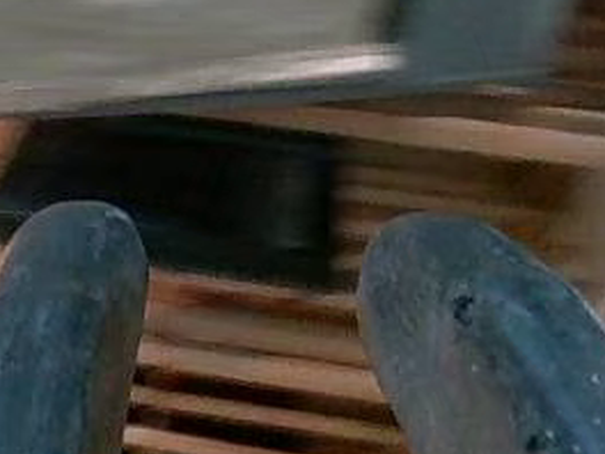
**Question:** Does the surface at (x=49, y=310) fall at a range of less than 3.7 inches from the camera?
**Answer:** Yep

**Question:** The surface at (x=49, y=278) and the surface at (x=370, y=49): which is further from the camera?
**Answer:** The surface at (x=370, y=49)

**Question:** From the camera, how far is the surface at (x=425, y=358)?
**Answer:** About 3.4 inches

**Question:** What distance is there between the surface at (x=136, y=317) and the surface at (x=370, y=49)?
**Answer:** About 13.8 inches

**Question:** What distance is the surface at (x=136, y=317) from the camera at?
**Answer:** About 3.6 inches

**Question:** From where this photo was taken, how far away is the surface at (x=120, y=287)?
**Answer:** About 3.3 inches

